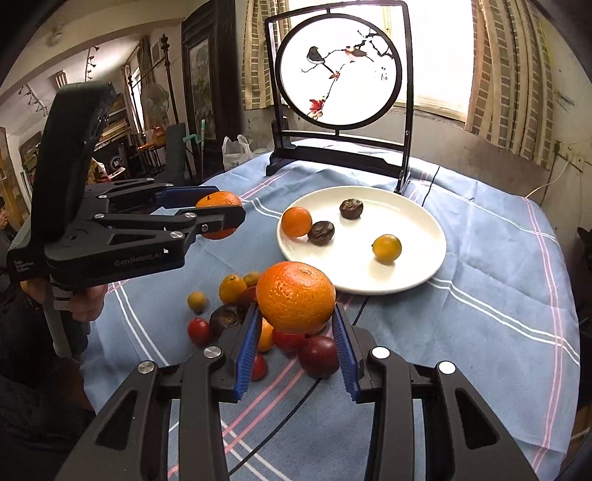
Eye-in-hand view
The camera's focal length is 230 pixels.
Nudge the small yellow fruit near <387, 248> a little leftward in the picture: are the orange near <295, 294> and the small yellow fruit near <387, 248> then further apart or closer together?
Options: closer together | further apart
closer together
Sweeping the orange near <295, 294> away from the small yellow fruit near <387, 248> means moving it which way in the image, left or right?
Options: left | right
left
